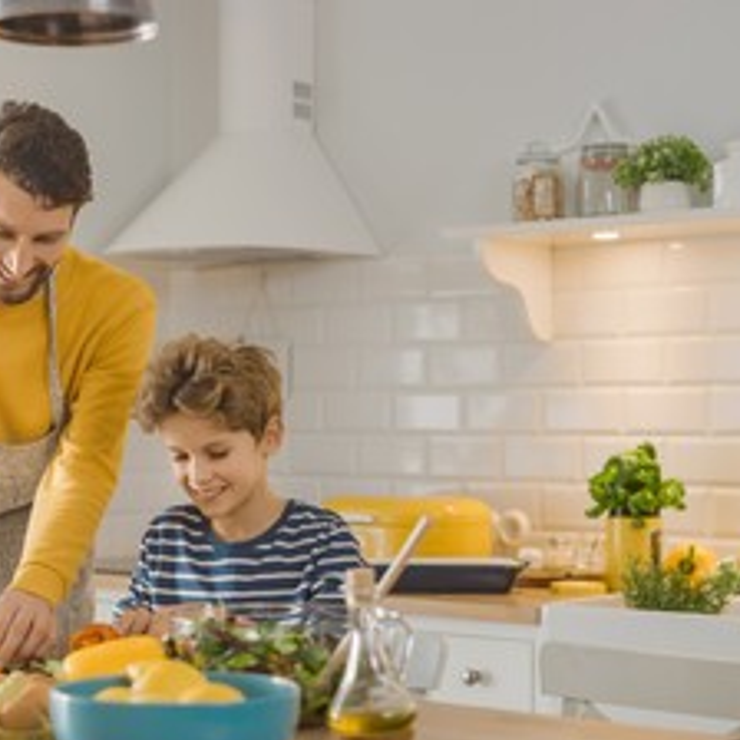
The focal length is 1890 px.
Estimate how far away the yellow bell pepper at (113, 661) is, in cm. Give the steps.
Edges: (59, 677), (163, 645)
Real span ≈ 11.6 cm
Span in pixels = √((163 − 59)² + (677 − 645)²) = 109 px
Distance = focal length × real span ÷ span in pixels = 1890 × 11.6 ÷ 109 = 201.1 cm
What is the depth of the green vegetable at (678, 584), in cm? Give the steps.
Edges: (625, 583), (733, 590)
Real span ≈ 20.2 cm
Span in pixels = √((733 − 625)² + (590 − 583)²) = 108 px
Distance = focal length × real span ÷ span in pixels = 1890 × 20.2 ÷ 108 = 353.5 cm
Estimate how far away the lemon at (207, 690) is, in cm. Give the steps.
Edges: (180, 695), (243, 696)
Real span ≈ 5.7 cm
Span in pixels = √((243 − 180)² + (696 − 695)²) = 63 px
Distance = focal length × real span ÷ span in pixels = 1890 × 5.7 ÷ 63 = 171.0 cm
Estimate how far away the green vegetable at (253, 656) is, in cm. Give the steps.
Edges: (168, 629), (335, 687)
Real span ≈ 18.9 cm
Span in pixels = √((335 − 168)² + (687 − 629)²) = 177 px
Distance = focal length × real span ÷ span in pixels = 1890 × 18.9 ÷ 177 = 201.8 cm
